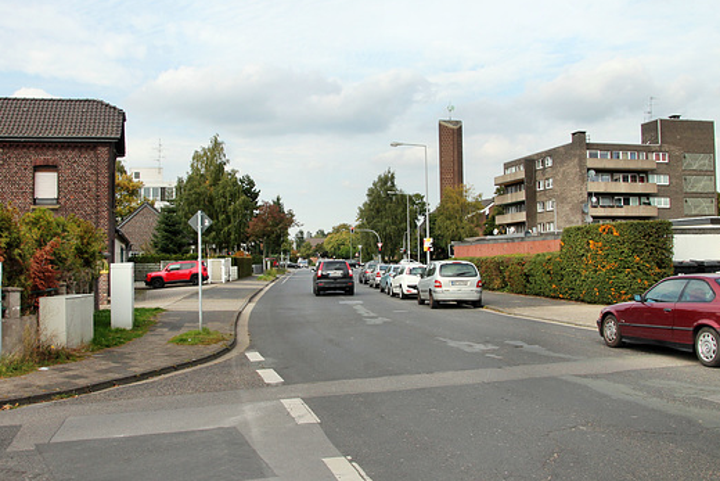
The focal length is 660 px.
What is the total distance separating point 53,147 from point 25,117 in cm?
207

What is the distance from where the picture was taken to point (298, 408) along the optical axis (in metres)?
7.52

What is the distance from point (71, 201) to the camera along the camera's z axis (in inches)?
1101

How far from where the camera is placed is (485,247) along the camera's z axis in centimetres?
4315

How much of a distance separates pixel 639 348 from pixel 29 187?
25.1 m

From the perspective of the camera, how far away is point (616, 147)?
78.7 m

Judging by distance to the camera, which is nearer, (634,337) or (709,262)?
(634,337)

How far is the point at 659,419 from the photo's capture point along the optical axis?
671 centimetres

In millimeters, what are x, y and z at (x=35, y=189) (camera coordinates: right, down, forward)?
(-13970, -2203, 28106)

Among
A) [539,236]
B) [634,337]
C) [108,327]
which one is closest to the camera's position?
[634,337]

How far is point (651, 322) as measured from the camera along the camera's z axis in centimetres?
1118

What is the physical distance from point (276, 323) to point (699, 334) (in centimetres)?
1097

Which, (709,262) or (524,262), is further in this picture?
(524,262)

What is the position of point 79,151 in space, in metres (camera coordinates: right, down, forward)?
(-12.00, -3.79, 27.99)

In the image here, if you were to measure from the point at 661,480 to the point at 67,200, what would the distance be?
2764cm

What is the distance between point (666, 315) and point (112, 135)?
23.6m

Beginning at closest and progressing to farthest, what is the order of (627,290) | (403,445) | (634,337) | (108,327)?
(403,445)
(634,337)
(108,327)
(627,290)

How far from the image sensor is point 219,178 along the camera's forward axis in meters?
58.4

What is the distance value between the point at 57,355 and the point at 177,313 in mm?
9180

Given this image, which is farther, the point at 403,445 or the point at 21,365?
the point at 21,365

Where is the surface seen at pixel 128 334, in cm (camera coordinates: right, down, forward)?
(-492, 200, 1395)

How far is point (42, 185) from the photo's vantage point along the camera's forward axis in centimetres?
2814

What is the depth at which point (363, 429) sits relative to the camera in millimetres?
6503
